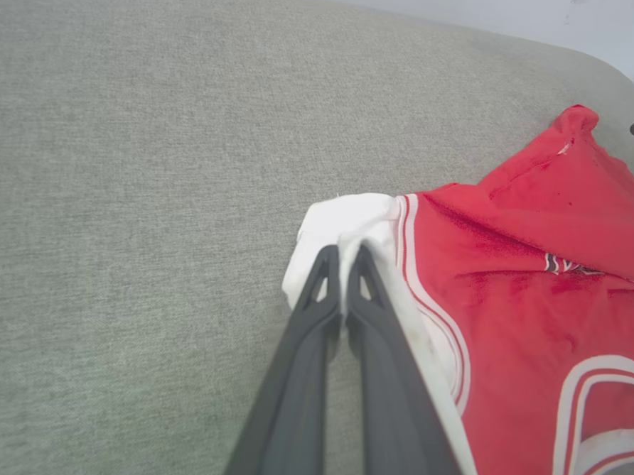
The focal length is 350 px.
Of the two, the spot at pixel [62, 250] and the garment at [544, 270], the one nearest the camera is the spot at pixel [62, 250].
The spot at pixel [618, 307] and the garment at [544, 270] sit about 6.5 centimeters from each other.
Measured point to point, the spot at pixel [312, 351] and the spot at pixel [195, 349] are 10.8 centimeters apart.
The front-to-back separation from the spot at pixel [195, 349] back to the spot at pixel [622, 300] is 5.7 centimeters.
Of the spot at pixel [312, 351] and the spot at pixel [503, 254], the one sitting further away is the spot at pixel [503, 254].
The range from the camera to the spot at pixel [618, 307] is 21.3 centimeters.
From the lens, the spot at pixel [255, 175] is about 20.8 centimeters away.
